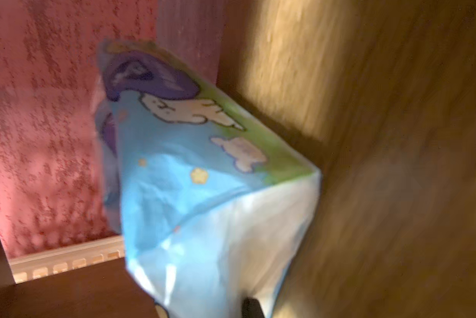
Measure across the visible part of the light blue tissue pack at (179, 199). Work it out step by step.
Real size: about 6.2 cm
Endpoints: (126, 266), (248, 113)
Size in pixels = sqrt((248 - 126)^2 + (266 - 113)^2) = 196 px
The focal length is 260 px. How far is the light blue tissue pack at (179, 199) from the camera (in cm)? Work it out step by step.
Distance = focal length * real size / size in pixels = 260 * 6.2 / 196 = 8.2 cm
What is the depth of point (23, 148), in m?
0.370
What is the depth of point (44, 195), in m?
0.433
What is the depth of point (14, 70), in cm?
31.3
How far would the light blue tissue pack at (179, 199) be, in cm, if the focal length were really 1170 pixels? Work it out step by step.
Distance = focal length * real size / size in pixels = 1170 * 6.2 / 196 = 37.0 cm
